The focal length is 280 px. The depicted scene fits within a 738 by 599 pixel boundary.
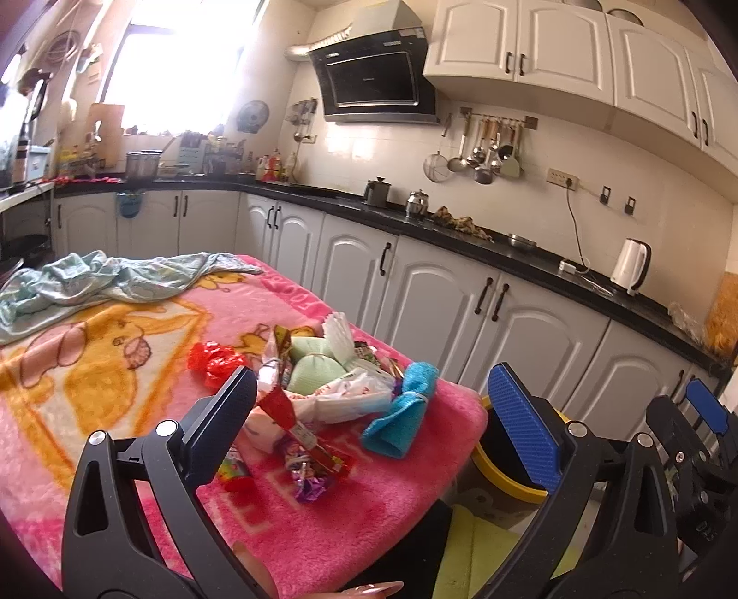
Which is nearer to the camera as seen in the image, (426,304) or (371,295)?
(426,304)

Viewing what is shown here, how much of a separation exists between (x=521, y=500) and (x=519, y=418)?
15.50 inches

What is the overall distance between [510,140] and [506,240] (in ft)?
1.709

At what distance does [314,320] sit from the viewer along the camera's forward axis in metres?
0.525

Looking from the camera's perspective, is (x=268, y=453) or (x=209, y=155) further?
(x=209, y=155)

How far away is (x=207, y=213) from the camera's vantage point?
152.3cm

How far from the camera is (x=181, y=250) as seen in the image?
1.457m

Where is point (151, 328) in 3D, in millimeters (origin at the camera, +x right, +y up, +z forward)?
(-360, -59, 369)

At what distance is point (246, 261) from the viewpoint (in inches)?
30.38

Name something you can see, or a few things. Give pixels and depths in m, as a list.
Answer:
- pink fleece blanket (323, 530): 0.180 m

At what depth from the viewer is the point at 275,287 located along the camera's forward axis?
643 millimetres

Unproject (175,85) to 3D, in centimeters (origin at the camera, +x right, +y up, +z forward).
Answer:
(-143.2, 153.6, 129.7)

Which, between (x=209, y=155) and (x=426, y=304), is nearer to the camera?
(x=426, y=304)

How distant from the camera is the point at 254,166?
6.854ft

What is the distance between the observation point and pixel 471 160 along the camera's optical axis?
129.9 cm

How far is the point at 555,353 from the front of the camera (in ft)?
2.406

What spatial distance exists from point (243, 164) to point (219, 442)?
2.445m

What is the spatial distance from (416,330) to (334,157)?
1446 millimetres
